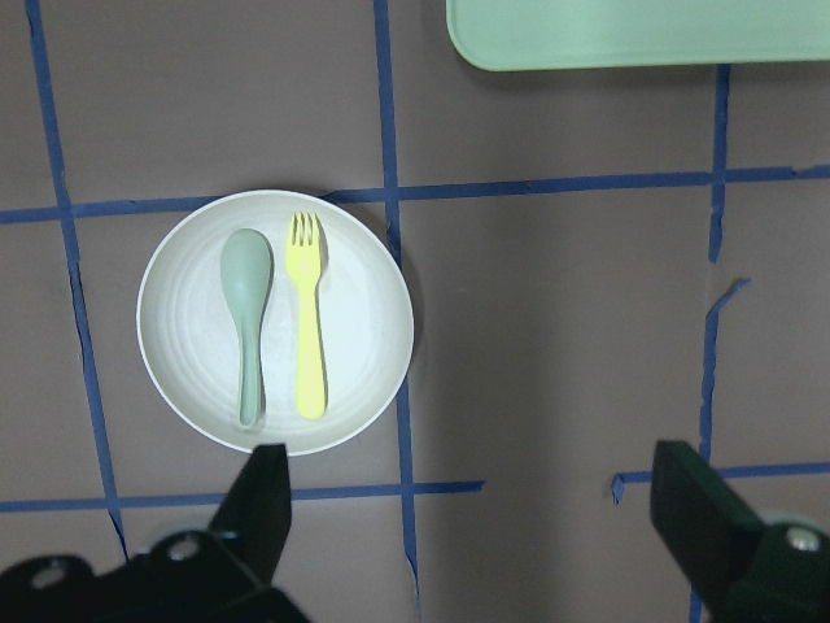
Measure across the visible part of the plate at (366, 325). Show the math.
Real span: about 20.2 cm
Edge pixels: (137, 310), (412, 334)
Span in the image = sqrt((412 - 137)^2 + (334 - 310)^2) = 276 px
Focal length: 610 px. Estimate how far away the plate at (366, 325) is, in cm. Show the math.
Depth = focal length * real span / span in the image = 610 * 20.2 / 276 = 44.6 cm
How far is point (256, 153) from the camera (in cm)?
43.6
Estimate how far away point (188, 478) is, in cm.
49.5
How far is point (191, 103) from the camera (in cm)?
42.7
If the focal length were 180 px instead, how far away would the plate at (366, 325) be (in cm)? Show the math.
Depth = focal length * real span / span in the image = 180 * 20.2 / 276 = 13.2 cm
